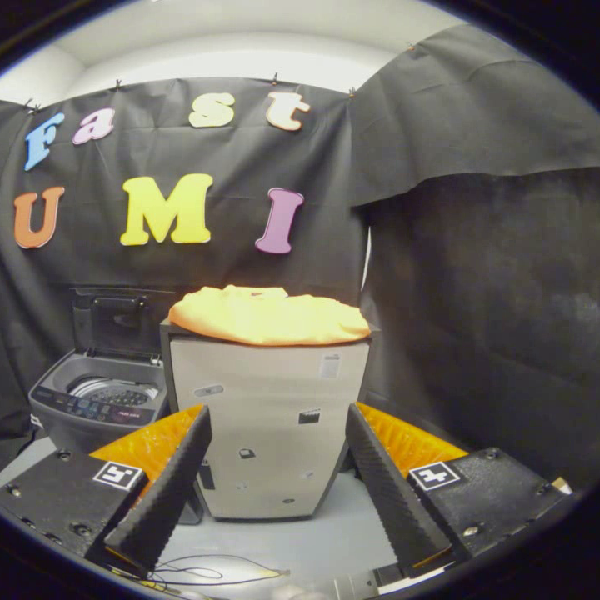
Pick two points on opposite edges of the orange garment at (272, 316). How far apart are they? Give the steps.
True span ≈ 33.3 cm
Opposite edges: (170, 311), (366, 321)
Apparent span = √((366 - 170)² + (321 - 311)²) = 196 px
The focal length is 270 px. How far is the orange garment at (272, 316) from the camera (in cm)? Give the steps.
Depth = focal length · true span / apparent span = 270 · 33.3 / 196 = 45.9 cm
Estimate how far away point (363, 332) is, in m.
0.431
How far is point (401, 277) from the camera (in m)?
0.816
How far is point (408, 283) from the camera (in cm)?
78.1
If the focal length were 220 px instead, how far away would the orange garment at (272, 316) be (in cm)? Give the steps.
Depth = focal length · true span / apparent span = 220 · 33.3 / 196 = 37.4 cm
